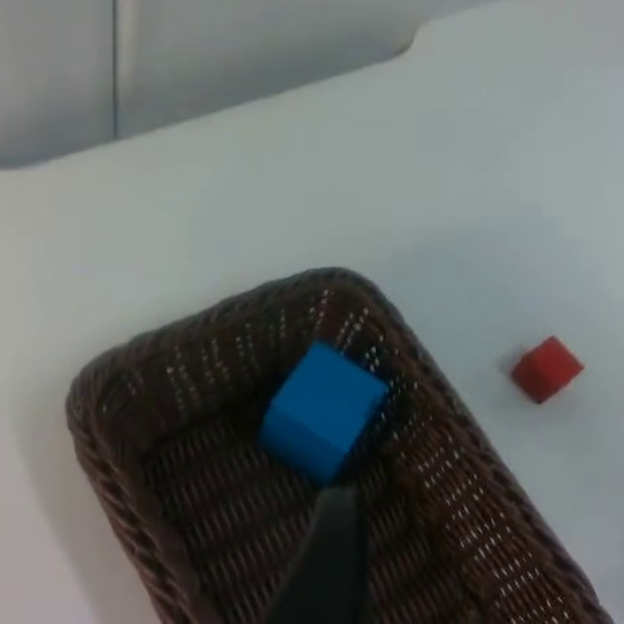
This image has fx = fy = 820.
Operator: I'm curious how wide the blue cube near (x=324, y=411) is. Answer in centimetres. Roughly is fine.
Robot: 5 centimetres
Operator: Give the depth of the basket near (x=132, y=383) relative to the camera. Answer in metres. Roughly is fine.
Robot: 0.42 metres
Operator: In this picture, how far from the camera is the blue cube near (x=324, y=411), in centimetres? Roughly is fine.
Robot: 43 centimetres
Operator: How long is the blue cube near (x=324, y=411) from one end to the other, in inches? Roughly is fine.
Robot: 3 inches
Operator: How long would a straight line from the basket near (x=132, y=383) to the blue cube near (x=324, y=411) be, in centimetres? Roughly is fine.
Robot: 10 centimetres
